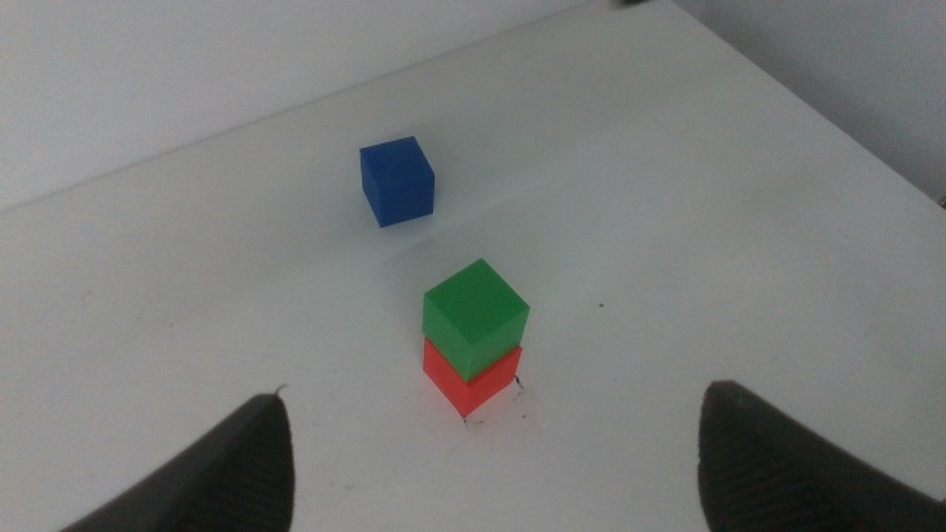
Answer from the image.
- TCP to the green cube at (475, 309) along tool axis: 28.5 centimeters
